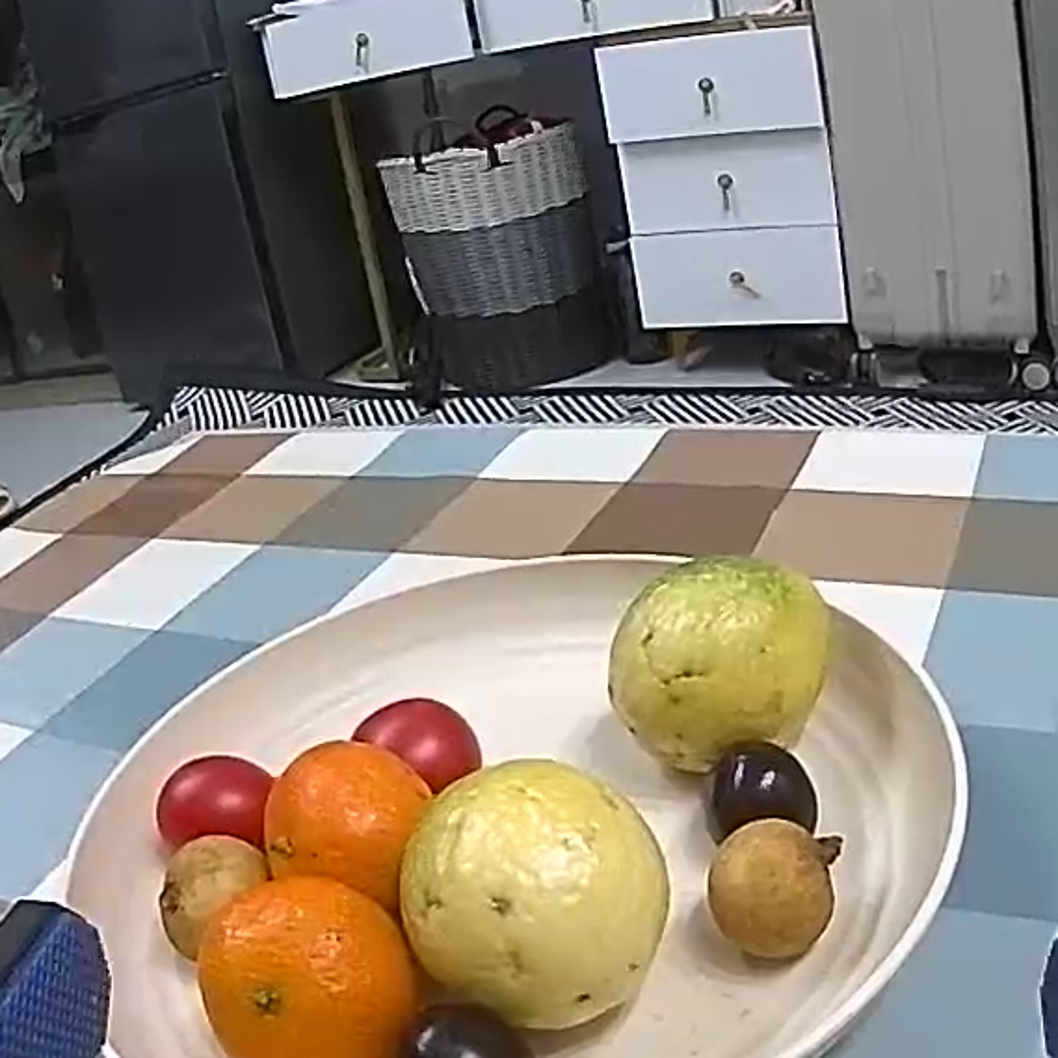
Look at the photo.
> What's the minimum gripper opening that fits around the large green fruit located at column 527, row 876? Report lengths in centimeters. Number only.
5.1
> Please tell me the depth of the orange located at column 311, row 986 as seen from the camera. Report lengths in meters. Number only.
0.208
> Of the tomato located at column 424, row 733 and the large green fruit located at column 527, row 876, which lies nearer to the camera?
large green fruit
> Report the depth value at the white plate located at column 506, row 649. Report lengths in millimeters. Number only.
356
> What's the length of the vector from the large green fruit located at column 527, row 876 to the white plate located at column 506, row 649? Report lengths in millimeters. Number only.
157
